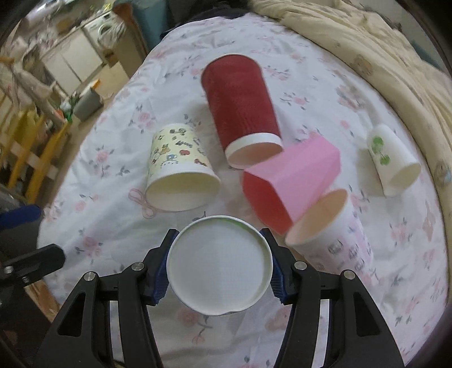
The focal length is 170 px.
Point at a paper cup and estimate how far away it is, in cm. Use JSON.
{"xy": [182, 182], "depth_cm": 14.4}
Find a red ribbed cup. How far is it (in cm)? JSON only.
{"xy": [233, 83], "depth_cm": 16.3}
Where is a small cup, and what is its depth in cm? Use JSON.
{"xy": [328, 235], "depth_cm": 10.0}
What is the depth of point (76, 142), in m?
1.001
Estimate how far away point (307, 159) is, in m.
0.133
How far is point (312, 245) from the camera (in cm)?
10.8
